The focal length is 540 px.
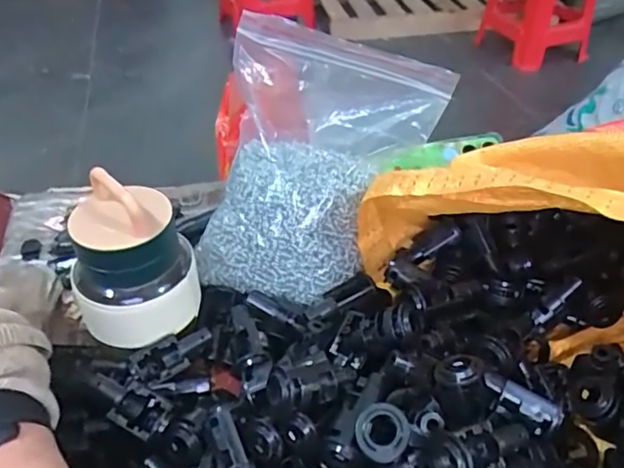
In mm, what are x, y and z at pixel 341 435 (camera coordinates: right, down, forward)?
(16, 106, 293)

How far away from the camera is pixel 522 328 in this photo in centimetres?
33.7

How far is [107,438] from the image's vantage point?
34.5cm

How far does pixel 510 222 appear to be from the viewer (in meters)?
0.427

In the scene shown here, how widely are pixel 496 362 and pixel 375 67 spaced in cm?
22.5

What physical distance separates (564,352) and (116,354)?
12.38 inches

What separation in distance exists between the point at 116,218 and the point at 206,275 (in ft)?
0.294

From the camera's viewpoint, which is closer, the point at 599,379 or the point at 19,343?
the point at 19,343

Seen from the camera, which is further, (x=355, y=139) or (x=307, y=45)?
(x=355, y=139)

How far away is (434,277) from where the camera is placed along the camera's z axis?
1.258 ft

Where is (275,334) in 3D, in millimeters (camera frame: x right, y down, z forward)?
(-24, 69, 384)

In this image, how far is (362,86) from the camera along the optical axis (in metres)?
0.412

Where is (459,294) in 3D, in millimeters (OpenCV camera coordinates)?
(100, 41, 364)

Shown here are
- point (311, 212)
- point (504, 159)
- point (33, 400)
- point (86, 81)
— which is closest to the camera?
point (33, 400)

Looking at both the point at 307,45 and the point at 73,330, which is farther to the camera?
the point at 73,330

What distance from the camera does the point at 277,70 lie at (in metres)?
0.395

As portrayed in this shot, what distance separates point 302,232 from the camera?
38.0 centimetres

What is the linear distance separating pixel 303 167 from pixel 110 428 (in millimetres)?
211

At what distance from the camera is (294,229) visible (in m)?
0.380

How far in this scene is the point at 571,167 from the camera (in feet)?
0.994

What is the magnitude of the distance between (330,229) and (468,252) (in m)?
0.113

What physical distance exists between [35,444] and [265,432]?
0.364ft

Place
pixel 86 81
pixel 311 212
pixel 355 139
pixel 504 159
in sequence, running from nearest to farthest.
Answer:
pixel 504 159 < pixel 311 212 < pixel 355 139 < pixel 86 81
